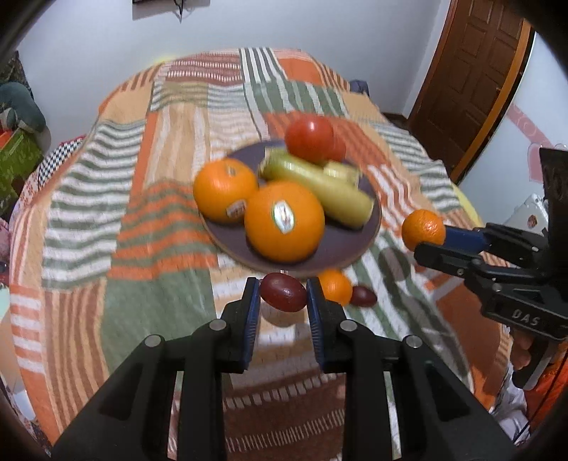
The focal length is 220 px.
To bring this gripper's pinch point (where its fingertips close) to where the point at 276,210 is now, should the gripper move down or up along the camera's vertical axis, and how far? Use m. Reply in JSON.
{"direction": "up", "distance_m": 0.047}

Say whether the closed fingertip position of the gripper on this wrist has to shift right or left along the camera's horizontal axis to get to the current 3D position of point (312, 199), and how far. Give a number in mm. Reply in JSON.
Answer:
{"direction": "right", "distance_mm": 22}

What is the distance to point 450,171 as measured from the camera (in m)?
1.51

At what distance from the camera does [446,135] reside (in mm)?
1423

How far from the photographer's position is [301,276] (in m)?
0.17

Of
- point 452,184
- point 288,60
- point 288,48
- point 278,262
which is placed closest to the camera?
point 278,262

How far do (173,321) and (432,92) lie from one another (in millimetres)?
2295

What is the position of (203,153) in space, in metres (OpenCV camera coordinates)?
(-0.104, -0.096, 0.255)

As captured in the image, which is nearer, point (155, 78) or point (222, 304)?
point (222, 304)

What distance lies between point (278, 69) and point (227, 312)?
56.7 centimetres

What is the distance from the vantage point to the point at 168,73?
333mm

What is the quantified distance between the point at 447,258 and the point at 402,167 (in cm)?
23.7

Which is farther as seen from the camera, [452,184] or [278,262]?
[452,184]

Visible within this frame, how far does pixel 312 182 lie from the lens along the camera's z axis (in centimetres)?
19.5

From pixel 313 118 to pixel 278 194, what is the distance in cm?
9.2

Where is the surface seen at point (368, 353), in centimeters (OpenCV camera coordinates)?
(2.8, 4.2, 6.1)

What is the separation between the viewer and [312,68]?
0.49 metres

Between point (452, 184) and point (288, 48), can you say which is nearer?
point (452, 184)

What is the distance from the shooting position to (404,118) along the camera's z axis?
180.1 cm

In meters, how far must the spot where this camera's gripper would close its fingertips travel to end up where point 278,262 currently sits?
0.05

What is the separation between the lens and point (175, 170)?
23.4 cm

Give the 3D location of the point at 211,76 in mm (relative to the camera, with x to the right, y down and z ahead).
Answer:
(-163, -339, 377)

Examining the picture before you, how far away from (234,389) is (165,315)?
0.08 metres

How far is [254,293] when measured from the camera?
4.00 inches

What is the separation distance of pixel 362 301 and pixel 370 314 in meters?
0.02

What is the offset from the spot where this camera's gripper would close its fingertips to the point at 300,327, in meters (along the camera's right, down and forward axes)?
(0.012, 0.040, 0.024)

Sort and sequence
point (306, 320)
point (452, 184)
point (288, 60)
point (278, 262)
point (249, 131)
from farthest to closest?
point (288, 60), point (452, 184), point (249, 131), point (278, 262), point (306, 320)
